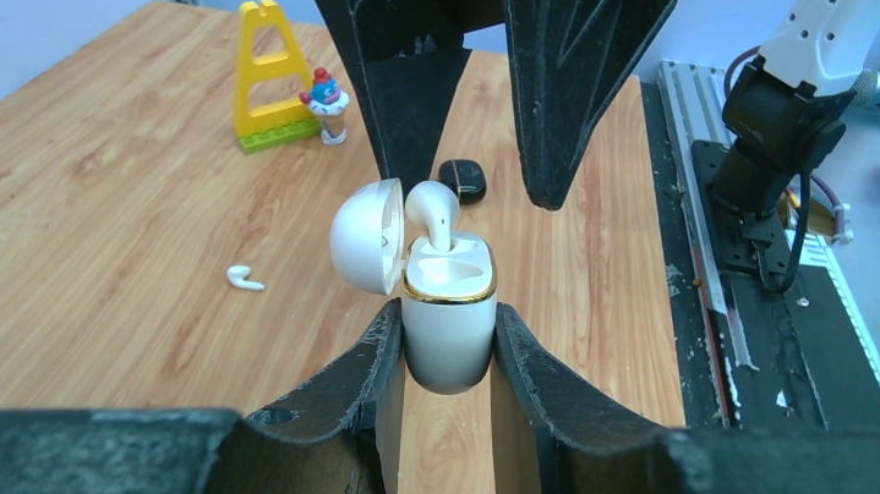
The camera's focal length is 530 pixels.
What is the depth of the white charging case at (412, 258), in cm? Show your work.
Physical size ≈ 4.9 cm
Edges: (362, 188), (488, 363)
Apparent size = √((488 - 362)² + (363 - 188)²) = 216 px
Distance = focal length × physical size / apparent size = 530 × 4.9 / 216 = 12.0 cm
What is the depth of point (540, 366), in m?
0.100
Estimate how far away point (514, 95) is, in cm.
13.7
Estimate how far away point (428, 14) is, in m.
0.186
